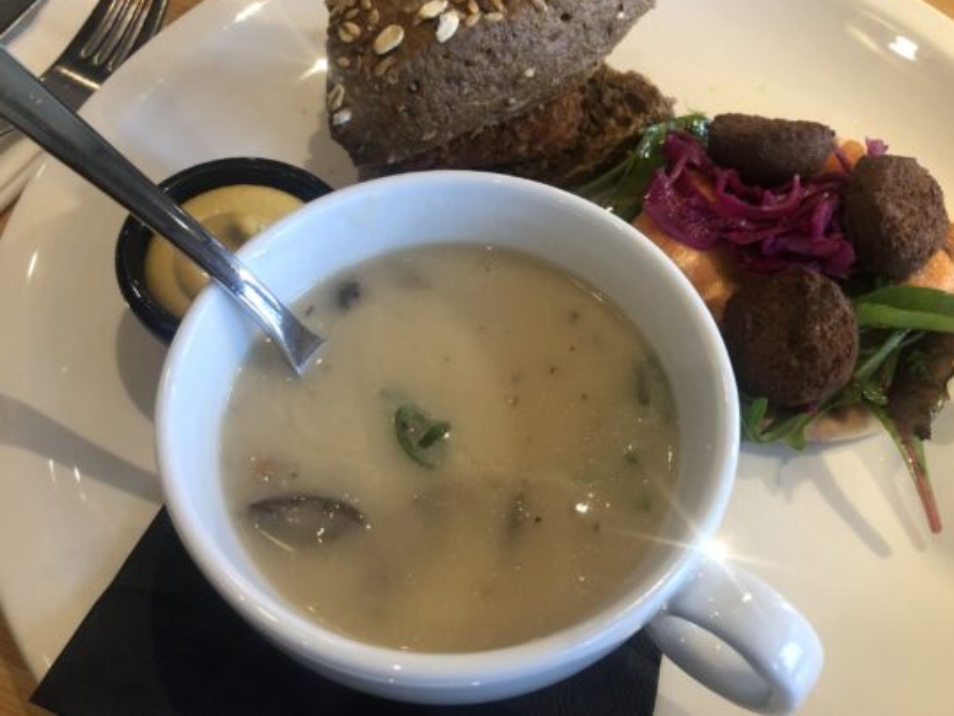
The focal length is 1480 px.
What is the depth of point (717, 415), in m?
0.31
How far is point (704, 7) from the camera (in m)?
0.47
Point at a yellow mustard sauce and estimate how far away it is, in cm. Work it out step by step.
Pixel: (220, 222)
Edge pixels: (151, 291), (275, 188)
Size in the image = sqrt((275 - 151)^2 + (291 - 188)^2) = 161 px
Actual size ≈ 4.3 cm
Distance = focal length * actual size / size in the image = 1480 * 4.3 / 161 = 39.5 cm
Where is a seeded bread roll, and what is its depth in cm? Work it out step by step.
Pixel: (554, 133)
Edge pixels: (366, 176), (671, 101)
Size in the image = sqrt((671 - 366)^2 + (176 - 101)^2) = 314 px
Actual size ≈ 9.2 cm
Distance = focal length * actual size / size in the image = 1480 * 9.2 / 314 = 43.4 cm
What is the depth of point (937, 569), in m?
0.38
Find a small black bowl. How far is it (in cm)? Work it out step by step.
Pixel: (183, 194)
Edge pixels: (121, 289), (273, 160)
Size in the image = sqrt((273 - 121)^2 + (289 - 160)^2) = 199 px
Actual size ≈ 5.3 cm
Distance = focal length * actual size / size in the image = 1480 * 5.3 / 199 = 39.4 cm
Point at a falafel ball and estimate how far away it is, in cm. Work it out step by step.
Pixel: (791, 337)
Edge pixels: (750, 282), (830, 394)
Size in the image = sqrt((830 - 750)^2 + (394 - 282)^2) = 138 px
Actual size ≈ 3.6 cm
Distance = focal length * actual size / size in the image = 1480 * 3.6 / 138 = 38.6 cm
